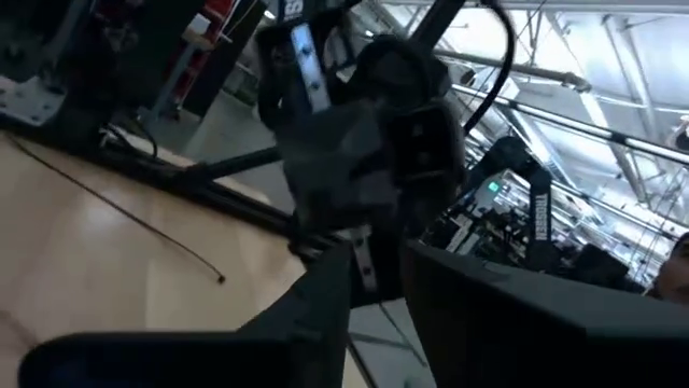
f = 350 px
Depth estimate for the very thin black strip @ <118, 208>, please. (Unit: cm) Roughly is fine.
Its depth is about 41 centimetres.

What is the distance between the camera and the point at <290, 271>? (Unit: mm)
The camera is 540 millimetres from the point at <290, 271>.

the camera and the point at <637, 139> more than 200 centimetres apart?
Yes

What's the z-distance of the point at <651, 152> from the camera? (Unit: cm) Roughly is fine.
It's roughly 266 centimetres from the lens.

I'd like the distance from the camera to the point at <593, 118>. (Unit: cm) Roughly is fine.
It's roughly 314 centimetres from the lens.

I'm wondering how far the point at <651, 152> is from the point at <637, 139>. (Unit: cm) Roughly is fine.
They're about 14 centimetres apart.

